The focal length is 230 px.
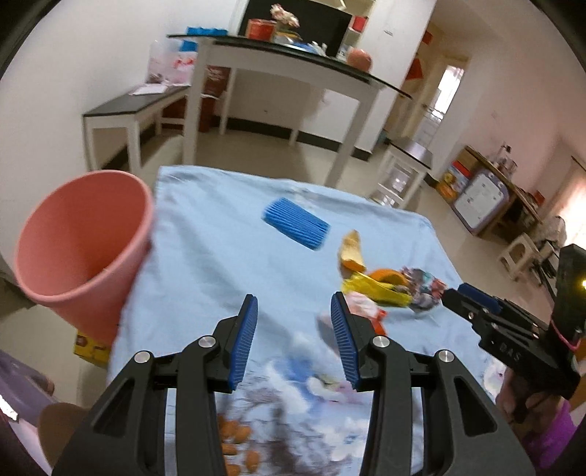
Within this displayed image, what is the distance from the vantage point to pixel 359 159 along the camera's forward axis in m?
2.09

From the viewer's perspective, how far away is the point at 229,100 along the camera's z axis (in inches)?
56.62

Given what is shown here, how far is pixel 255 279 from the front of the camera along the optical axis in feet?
0.80

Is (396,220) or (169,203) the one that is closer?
(169,203)

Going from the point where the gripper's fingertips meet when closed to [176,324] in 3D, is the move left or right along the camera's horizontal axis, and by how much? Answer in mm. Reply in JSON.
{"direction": "left", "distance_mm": 107}

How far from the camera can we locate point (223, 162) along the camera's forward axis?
1.32 metres

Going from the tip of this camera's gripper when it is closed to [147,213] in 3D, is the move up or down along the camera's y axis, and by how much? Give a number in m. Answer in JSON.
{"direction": "up", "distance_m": 0.067}

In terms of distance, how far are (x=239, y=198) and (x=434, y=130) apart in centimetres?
330.7

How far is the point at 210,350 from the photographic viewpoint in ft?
0.23

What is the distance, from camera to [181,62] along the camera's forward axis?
110.2 cm

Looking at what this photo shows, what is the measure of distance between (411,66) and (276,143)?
2601 mm

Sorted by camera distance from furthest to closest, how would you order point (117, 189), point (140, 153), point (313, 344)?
point (140, 153)
point (117, 189)
point (313, 344)

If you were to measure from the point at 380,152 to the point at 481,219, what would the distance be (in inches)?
57.14

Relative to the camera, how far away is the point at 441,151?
219.4 centimetres

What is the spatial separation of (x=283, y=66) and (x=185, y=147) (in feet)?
1.49

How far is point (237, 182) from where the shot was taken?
33.9 cm

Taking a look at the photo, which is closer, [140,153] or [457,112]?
[140,153]

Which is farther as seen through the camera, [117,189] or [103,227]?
[103,227]

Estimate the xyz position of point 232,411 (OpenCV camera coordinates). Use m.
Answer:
(-0.051, 0.140, 0.142)

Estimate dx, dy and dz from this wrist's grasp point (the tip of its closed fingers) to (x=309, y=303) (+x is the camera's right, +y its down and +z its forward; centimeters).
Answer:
(1.7, 3.4, 11.3)

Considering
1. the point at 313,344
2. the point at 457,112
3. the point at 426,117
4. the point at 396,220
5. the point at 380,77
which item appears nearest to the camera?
the point at 313,344

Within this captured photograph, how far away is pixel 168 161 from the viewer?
1.18 m

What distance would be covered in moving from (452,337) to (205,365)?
1.117ft

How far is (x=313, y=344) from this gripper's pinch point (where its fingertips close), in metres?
0.10

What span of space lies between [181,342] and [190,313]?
0.099ft

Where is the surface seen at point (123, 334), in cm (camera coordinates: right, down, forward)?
(-16.2, 8.8, 15.5)

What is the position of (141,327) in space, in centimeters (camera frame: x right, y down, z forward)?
(-13.7, 7.7, 15.8)
